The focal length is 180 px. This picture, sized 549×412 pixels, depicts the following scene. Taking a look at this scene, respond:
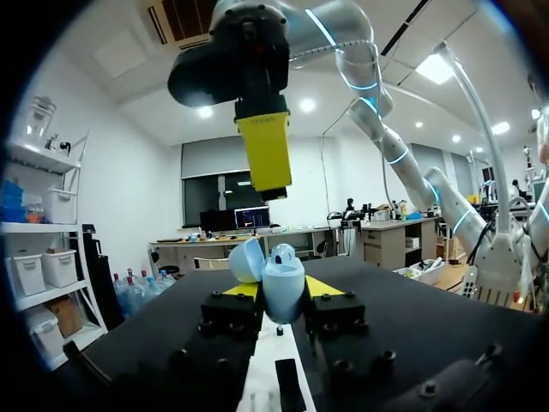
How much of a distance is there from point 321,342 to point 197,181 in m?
3.426

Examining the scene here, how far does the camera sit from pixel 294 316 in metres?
0.105

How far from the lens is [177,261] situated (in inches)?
105.62

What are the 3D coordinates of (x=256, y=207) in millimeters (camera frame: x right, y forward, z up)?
(-408, 2839, 35)

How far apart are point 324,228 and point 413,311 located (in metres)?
2.312

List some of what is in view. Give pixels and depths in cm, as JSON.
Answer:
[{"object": "case", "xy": [283, 291], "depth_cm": 10.4}]

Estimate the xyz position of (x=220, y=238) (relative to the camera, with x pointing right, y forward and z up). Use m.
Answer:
(-0.866, 2.372, -0.396)

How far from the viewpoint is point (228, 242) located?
216.5 centimetres

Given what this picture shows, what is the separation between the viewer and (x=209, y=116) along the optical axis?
2188mm

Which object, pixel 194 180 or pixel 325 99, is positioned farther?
pixel 194 180

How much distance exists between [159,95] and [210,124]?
3.408 feet

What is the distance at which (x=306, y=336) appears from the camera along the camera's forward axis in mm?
230

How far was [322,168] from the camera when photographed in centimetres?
313.8

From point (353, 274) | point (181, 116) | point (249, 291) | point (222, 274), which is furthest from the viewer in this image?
point (181, 116)

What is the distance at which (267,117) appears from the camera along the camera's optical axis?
0.083m

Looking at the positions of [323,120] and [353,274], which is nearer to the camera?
[353,274]

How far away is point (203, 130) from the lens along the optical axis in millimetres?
2552

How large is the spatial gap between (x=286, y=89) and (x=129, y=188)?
240.0cm
